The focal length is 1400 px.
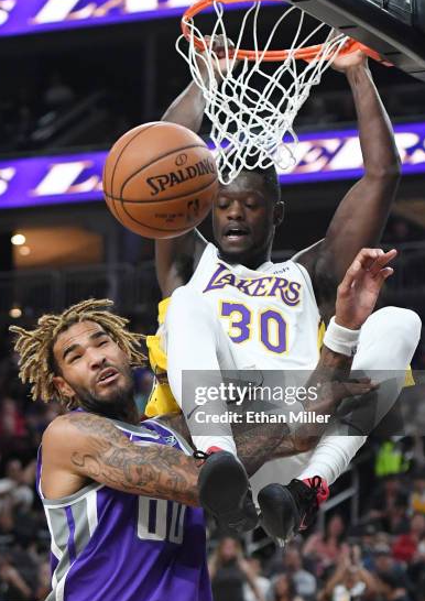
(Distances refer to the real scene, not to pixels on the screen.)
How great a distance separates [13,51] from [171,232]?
41.6ft

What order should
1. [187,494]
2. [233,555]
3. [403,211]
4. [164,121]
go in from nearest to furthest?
[187,494] < [164,121] < [233,555] < [403,211]

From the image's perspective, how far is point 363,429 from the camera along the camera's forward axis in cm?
503

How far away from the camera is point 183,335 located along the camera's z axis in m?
4.83

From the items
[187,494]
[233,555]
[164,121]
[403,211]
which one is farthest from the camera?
[403,211]

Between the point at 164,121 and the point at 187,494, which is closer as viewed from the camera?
the point at 187,494

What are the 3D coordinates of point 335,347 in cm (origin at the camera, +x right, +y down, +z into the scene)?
(42, 16, 479)

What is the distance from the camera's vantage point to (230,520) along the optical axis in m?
4.36

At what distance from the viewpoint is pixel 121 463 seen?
4.45 metres

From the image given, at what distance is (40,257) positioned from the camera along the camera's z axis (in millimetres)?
18197

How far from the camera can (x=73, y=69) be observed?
18193 mm

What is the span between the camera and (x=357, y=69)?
5.31 meters

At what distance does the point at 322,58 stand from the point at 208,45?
0.52 m

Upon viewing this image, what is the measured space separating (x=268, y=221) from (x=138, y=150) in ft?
2.41

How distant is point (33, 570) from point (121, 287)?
4.99 metres

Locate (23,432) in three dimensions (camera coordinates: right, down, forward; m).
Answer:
(-1.80, 1.26, 13.35)

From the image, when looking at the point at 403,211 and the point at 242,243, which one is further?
the point at 403,211

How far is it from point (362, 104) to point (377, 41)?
0.73 m

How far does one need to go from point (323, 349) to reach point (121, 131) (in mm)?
11562

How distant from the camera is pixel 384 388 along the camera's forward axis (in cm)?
508

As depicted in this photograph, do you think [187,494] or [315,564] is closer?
[187,494]

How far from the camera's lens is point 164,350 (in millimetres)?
5096

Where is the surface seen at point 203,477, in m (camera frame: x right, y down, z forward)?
(-0.03, 0.53, 4.22)
